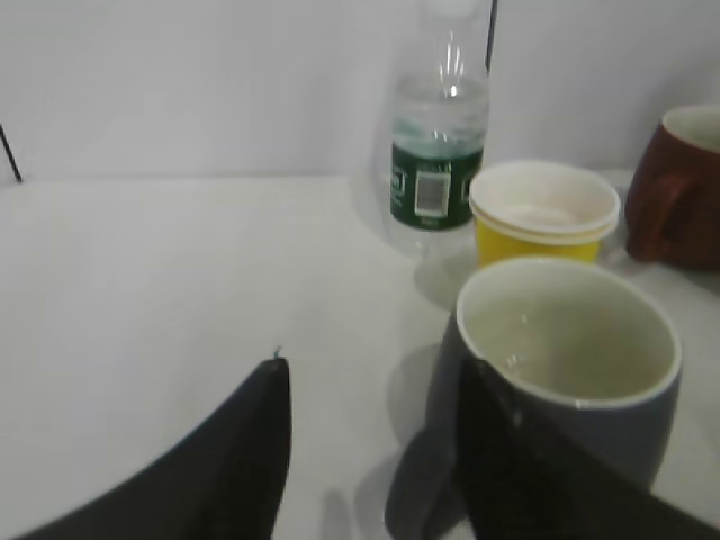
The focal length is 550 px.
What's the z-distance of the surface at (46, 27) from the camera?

0.410 m

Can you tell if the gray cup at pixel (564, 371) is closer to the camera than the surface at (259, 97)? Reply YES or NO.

YES

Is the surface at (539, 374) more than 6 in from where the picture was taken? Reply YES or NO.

YES

